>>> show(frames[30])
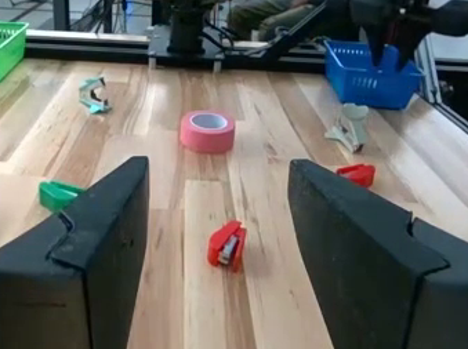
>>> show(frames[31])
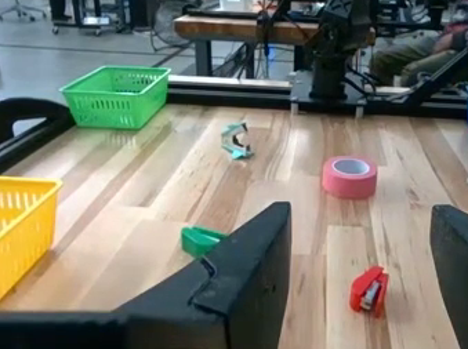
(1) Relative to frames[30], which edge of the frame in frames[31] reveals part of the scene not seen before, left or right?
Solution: Left
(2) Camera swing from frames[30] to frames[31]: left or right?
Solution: Left
